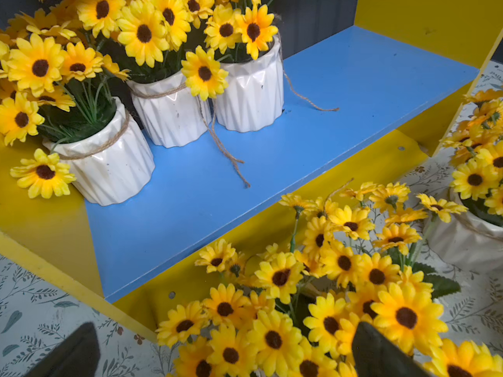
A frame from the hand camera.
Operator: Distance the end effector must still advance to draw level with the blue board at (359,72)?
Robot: 0.331 meters
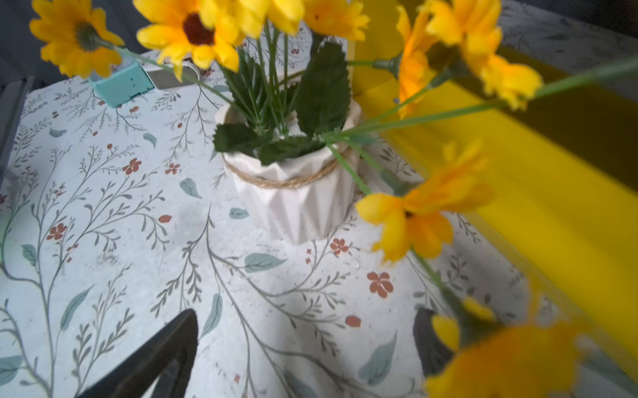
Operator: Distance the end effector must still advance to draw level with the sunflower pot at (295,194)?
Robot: 0.048 meters
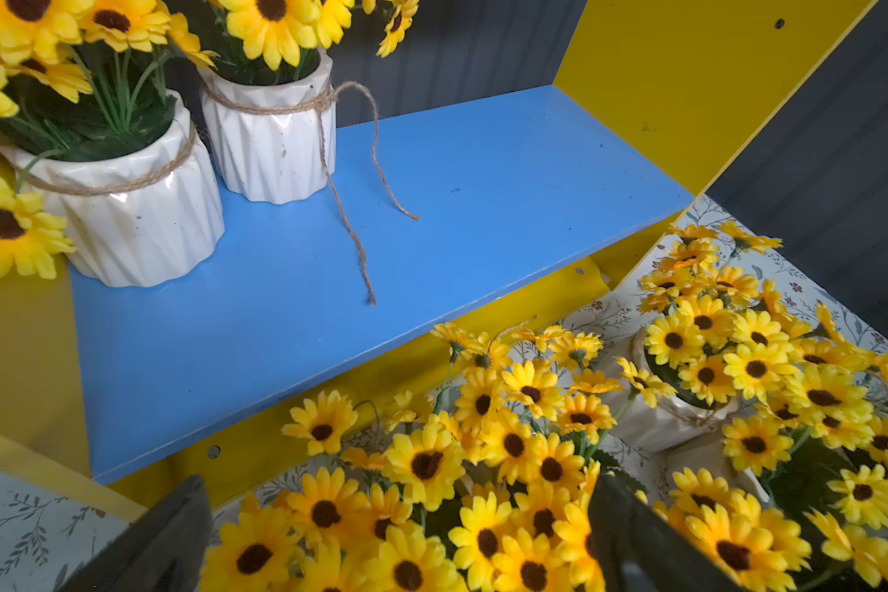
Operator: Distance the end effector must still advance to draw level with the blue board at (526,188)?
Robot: 0.276 meters
